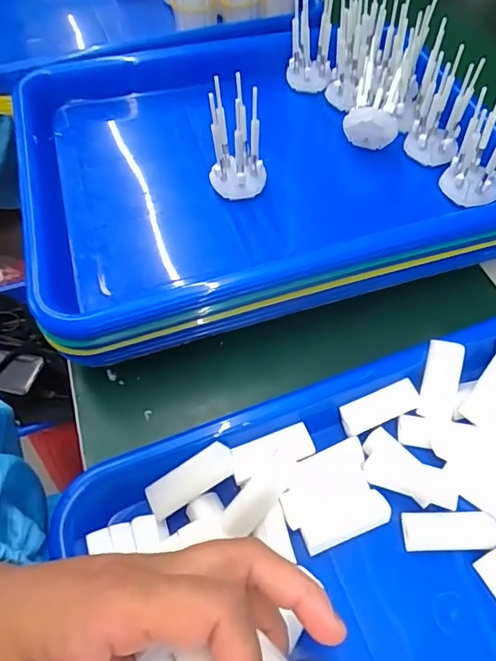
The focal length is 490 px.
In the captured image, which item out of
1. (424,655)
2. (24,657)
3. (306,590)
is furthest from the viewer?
(424,655)

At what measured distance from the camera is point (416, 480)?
10.55 inches

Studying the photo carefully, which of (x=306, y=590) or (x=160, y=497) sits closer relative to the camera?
(x=306, y=590)

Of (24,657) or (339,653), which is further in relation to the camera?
(339,653)

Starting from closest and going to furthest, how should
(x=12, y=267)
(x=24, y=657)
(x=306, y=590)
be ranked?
(x=24, y=657) < (x=306, y=590) < (x=12, y=267)

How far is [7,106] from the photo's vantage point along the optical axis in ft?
1.372

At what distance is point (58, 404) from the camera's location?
655 mm

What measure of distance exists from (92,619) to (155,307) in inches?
5.82

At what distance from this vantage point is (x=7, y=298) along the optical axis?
2.406ft

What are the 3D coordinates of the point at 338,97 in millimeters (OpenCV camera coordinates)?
(74, -190, 388)

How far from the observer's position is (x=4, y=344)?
0.661m

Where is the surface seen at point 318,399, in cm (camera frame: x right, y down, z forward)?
(4.0, 3.8, 27.7)

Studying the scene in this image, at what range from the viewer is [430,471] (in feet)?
0.889

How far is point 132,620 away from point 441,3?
1.366 feet

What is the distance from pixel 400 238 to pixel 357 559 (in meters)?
0.177

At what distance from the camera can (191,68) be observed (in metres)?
0.396

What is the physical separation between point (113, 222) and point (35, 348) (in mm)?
381

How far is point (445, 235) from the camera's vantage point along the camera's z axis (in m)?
0.293

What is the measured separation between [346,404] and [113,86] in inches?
12.37

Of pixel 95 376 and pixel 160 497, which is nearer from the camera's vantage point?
pixel 160 497

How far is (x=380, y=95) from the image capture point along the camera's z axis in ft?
1.205

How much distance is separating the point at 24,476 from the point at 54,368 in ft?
1.352

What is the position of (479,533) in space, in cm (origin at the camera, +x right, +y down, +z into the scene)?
(12.1, 10.5, 25.6)
